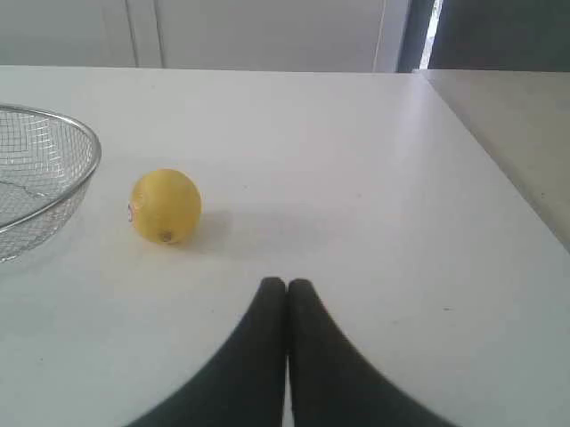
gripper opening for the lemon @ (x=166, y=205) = 6 cm
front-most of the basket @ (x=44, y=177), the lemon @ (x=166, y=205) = the lemon
